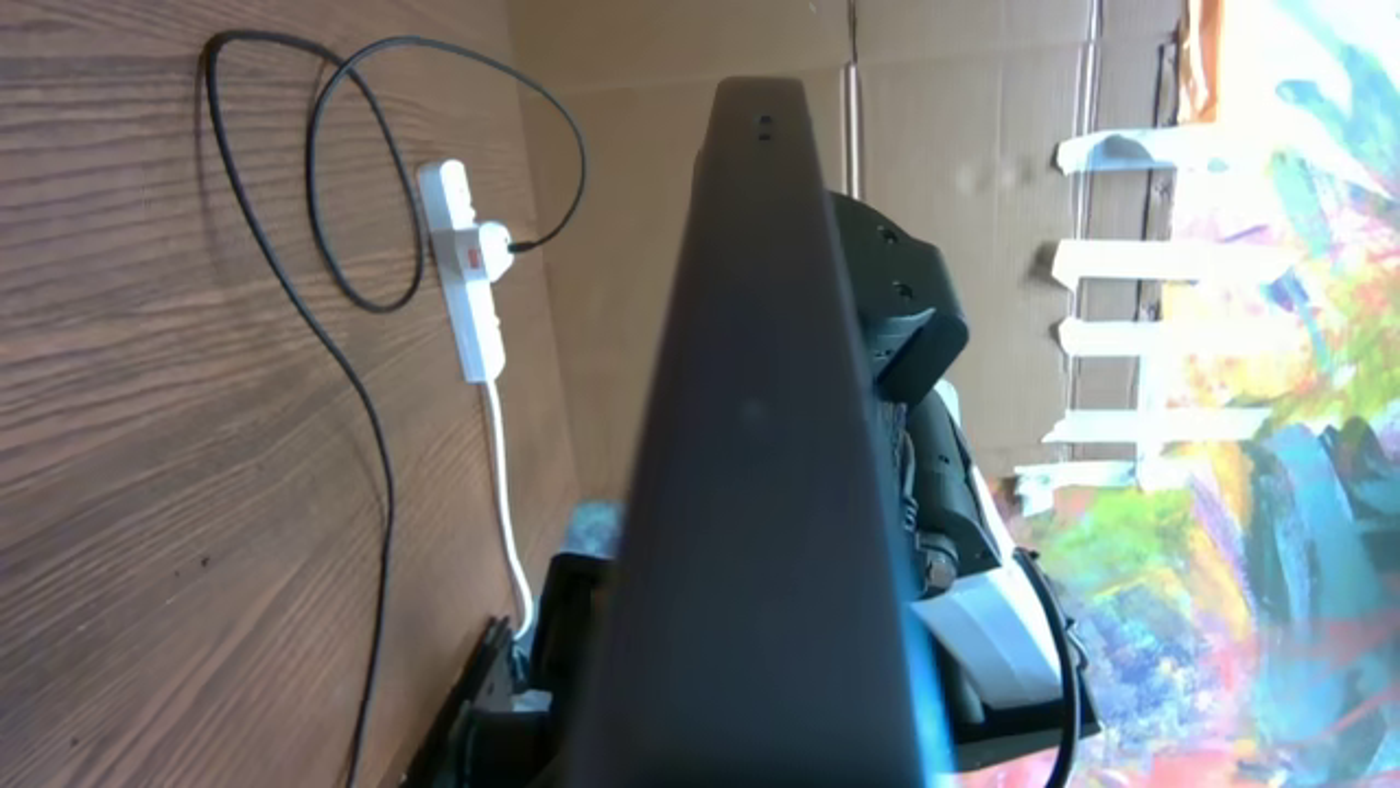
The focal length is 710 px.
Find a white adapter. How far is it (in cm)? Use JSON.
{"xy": [473, 255], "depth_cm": 63.3}
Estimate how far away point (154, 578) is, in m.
0.32
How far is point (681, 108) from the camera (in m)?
0.94
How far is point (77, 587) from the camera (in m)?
0.28
